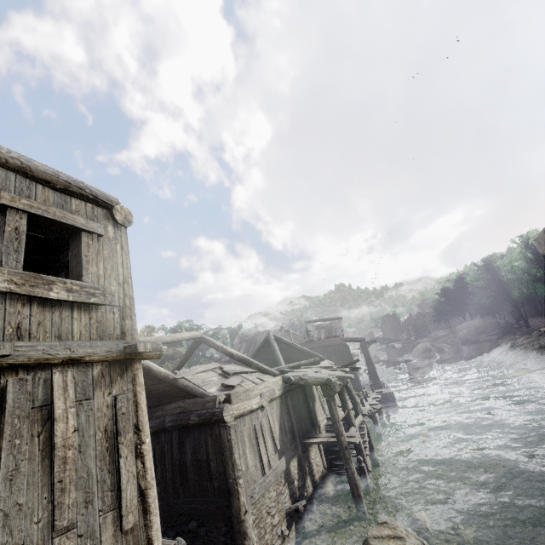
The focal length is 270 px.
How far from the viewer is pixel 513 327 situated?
4409 cm

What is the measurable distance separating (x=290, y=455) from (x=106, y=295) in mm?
10930

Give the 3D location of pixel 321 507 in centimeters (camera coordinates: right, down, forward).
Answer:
(212, 1018, 1178)

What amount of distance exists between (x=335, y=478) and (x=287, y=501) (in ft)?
14.9

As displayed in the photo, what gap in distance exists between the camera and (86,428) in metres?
3.50

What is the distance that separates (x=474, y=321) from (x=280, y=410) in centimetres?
5305

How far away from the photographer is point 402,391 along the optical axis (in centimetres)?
3128

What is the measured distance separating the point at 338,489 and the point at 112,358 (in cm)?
1390

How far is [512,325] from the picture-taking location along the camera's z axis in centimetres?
4428

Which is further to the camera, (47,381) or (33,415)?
(47,381)

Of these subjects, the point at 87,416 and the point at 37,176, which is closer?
the point at 87,416

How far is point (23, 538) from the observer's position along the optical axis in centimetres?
271

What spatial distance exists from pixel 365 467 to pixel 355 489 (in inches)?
85.4

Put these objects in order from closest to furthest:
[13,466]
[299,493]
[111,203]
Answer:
[13,466] → [111,203] → [299,493]

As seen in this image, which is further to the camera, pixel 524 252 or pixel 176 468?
pixel 524 252

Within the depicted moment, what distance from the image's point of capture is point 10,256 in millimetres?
3492

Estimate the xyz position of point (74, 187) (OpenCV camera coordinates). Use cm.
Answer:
(-333, -142, 458)

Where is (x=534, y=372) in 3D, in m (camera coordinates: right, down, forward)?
(23.36, 8.93, 24.31)

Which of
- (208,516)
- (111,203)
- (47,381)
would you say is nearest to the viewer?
(47,381)

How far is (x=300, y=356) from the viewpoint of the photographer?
73.4 ft

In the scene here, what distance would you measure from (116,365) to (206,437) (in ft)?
20.7

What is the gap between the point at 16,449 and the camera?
2861 millimetres

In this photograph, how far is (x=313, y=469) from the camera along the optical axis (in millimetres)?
13008
